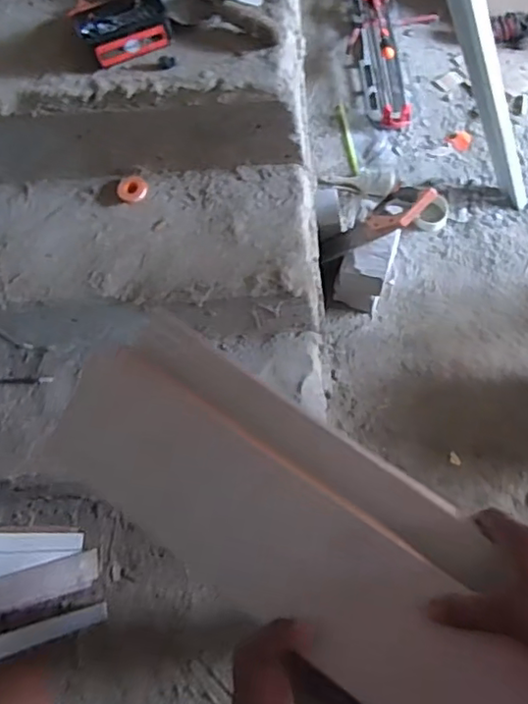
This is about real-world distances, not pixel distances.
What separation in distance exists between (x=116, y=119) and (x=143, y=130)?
49mm

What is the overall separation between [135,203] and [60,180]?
19.3cm

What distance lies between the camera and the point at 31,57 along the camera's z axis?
3.448 ft

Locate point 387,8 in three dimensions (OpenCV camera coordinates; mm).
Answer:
(410, -1151, 1844)

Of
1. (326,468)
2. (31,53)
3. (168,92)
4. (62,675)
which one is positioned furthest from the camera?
(62,675)

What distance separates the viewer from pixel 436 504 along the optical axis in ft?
1.639

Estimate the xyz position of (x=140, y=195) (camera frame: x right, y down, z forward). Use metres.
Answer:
(-0.235, -0.304, 1.153)

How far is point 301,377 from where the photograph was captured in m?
1.223

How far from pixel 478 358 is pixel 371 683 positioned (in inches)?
43.03

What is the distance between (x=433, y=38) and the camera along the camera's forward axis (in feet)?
6.170

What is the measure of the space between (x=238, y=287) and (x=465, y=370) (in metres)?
0.652

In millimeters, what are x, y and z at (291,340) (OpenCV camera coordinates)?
(60, -30, 1250)

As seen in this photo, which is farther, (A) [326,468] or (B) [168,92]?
(B) [168,92]

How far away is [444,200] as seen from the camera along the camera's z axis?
1.588 meters

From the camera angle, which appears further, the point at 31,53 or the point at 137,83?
the point at 31,53

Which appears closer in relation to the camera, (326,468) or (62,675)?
(326,468)

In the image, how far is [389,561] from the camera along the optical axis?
46.7 centimetres

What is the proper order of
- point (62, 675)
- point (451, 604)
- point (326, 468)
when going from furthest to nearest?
1. point (62, 675)
2. point (326, 468)
3. point (451, 604)

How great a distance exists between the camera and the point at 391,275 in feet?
5.111

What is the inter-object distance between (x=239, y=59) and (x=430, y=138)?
0.964 meters

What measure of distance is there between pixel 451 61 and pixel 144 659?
6.091 ft

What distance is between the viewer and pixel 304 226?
1088 mm

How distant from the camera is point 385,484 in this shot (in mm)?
514
